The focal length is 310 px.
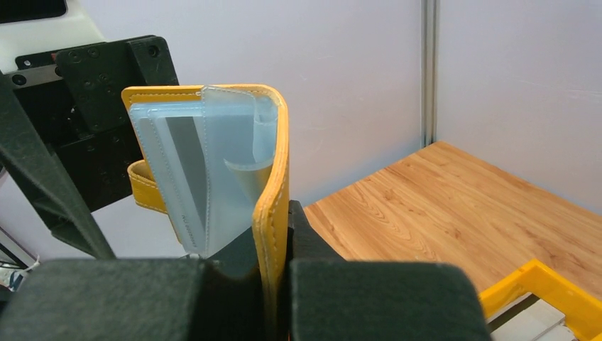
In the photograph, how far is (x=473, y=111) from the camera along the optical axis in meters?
0.766

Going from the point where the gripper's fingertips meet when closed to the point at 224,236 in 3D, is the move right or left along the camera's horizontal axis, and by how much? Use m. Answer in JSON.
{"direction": "left", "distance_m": 0.032}

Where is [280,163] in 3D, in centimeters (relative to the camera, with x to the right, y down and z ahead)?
(-0.5, -0.1, 8.4)

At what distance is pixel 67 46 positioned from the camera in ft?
0.580

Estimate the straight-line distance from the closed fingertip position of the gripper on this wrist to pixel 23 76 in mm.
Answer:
152

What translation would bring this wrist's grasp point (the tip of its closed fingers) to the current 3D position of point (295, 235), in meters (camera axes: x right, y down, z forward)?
(0.005, 0.002, -0.051)

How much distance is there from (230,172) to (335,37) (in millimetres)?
631

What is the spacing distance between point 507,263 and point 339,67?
0.530 meters

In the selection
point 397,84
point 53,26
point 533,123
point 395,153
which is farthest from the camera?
point 395,153

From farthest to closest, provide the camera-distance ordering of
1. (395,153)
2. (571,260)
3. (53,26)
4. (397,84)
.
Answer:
(395,153)
(397,84)
(571,260)
(53,26)

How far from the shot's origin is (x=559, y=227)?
596 mm

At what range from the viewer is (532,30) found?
22.59 inches

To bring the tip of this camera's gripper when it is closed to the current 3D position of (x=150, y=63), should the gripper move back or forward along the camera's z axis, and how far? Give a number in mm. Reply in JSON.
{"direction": "forward", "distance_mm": 36}

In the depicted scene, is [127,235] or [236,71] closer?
[236,71]

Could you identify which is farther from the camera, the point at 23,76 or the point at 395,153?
the point at 395,153

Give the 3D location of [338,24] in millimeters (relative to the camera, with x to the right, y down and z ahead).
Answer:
(90, -318, 671)

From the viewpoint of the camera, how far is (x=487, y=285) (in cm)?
53.6

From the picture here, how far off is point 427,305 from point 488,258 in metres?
0.667

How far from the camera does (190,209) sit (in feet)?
0.513

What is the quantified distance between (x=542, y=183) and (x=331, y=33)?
58.2 cm

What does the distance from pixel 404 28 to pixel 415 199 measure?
0.419 meters

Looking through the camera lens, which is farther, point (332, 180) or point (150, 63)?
point (332, 180)

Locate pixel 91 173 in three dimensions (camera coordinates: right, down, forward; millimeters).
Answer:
(-125, 3, 183)

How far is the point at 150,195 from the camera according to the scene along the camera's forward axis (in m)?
0.171

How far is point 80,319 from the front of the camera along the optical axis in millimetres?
30

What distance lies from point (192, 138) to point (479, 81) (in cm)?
77.3

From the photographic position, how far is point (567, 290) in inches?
17.21
